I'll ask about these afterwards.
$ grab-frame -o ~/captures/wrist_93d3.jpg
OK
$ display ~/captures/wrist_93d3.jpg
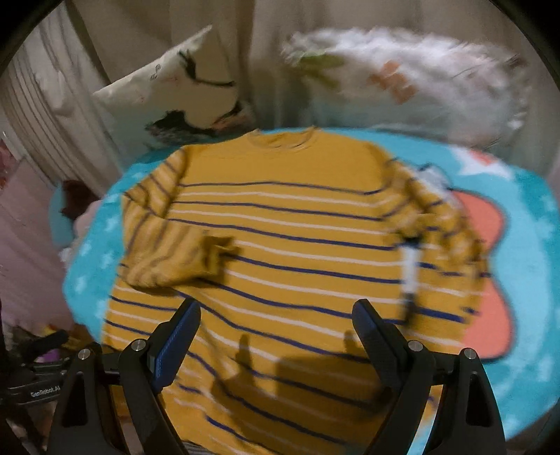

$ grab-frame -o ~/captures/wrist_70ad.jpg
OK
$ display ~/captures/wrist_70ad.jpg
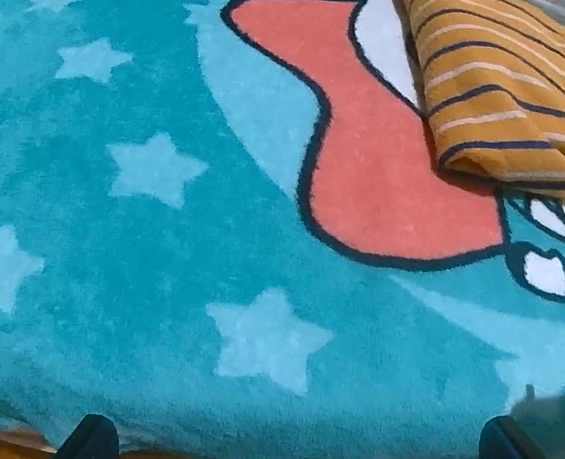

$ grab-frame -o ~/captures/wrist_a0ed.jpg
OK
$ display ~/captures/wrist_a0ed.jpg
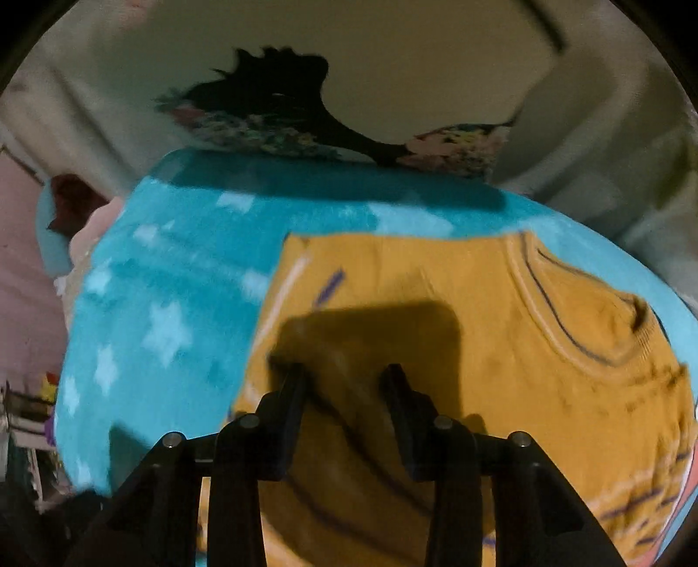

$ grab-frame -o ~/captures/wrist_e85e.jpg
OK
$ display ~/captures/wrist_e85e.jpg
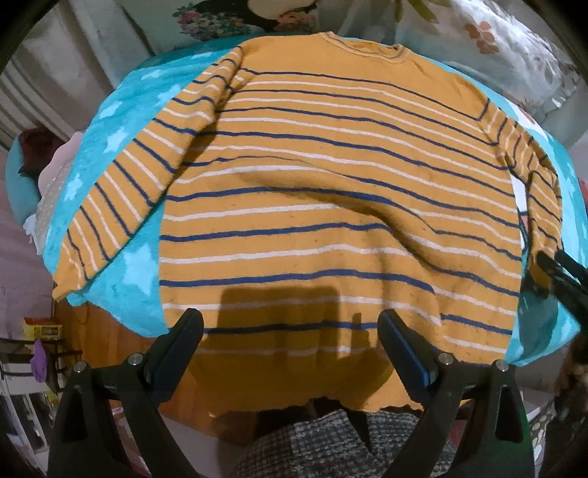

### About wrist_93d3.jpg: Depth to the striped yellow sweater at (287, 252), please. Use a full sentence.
The picture puts the striped yellow sweater at (287, 252) at a depth of 24 cm.

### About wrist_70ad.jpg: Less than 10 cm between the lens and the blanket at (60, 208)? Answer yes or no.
no

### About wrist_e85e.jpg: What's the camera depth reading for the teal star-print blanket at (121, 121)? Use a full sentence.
The teal star-print blanket at (121, 121) has a depth from the camera of 26 cm.

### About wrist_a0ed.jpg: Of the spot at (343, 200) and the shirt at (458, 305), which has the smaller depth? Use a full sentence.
The nearer to the camera, of the spot at (343, 200) and the shirt at (458, 305), is the shirt at (458, 305).

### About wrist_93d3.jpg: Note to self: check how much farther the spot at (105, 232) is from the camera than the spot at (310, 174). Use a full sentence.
The spot at (105, 232) sits deeper in the scene than the spot at (310, 174), by 7 cm.

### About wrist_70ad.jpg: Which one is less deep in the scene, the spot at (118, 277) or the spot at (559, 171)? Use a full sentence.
The spot at (118, 277) and the spot at (559, 171) differ in depth, and the closer of them is the spot at (118, 277).

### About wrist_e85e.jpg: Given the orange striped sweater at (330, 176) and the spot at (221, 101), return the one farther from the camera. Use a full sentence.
Between the orange striped sweater at (330, 176) and the spot at (221, 101), the more distant from the lens is the spot at (221, 101).

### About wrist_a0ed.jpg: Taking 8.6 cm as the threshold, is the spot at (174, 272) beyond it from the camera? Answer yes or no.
yes

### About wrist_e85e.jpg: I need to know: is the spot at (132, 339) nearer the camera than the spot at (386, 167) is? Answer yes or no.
no

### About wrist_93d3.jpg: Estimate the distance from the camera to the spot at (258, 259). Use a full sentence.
The z-distance from the camera to the spot at (258, 259) is 25 cm.

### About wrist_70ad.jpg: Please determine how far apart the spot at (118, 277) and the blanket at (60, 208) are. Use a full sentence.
distance from the spot at (118, 277) to the blanket at (60, 208) is roughly 6 cm

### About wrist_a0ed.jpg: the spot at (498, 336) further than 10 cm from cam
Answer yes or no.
yes

